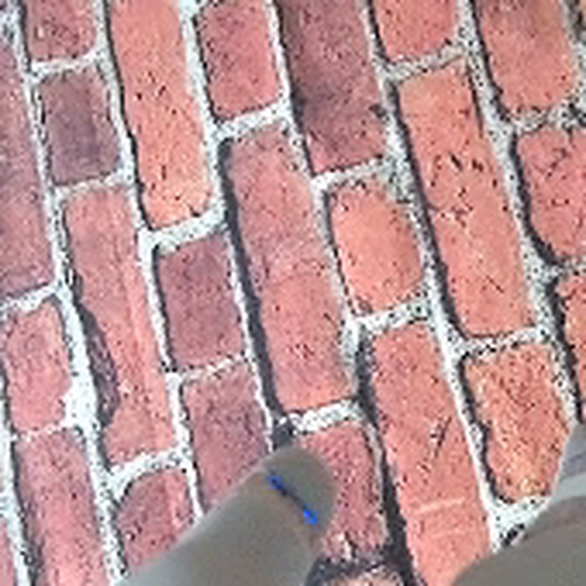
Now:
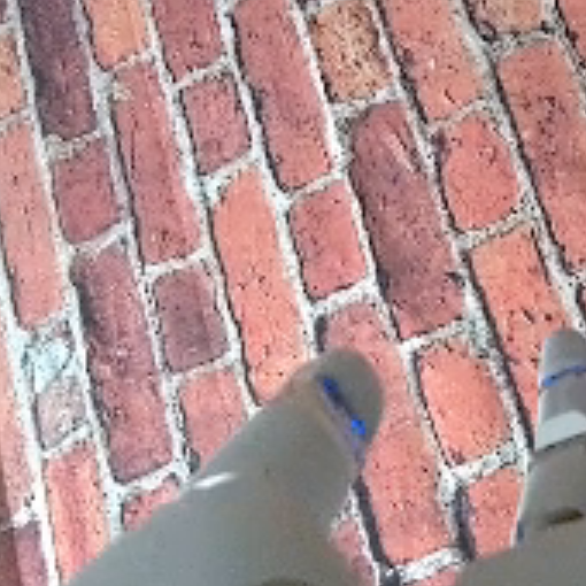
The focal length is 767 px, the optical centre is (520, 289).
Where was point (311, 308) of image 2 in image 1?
[216, 128]
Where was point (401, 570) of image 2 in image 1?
[295, 419]
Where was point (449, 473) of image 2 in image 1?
[355, 323]
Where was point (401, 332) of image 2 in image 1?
[313, 166]
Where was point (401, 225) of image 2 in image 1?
[323, 46]
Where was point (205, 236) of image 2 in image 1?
[100, 35]
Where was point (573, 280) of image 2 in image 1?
[508, 128]
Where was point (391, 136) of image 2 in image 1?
out of view
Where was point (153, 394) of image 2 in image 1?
[34, 207]
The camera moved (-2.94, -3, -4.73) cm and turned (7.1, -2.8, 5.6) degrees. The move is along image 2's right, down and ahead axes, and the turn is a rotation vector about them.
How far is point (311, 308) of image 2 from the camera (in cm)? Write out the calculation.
In image 1: (216, 128)
Lens distortion: small, but non-square pixels can throw off triangulation
Depth by eye ≈ 63.0 cm
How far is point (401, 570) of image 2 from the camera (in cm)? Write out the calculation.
In image 1: (295, 419)
Lens distortion: small, but non-square pixels can throw off triangulation
Depth by eye ≈ 57.6 cm
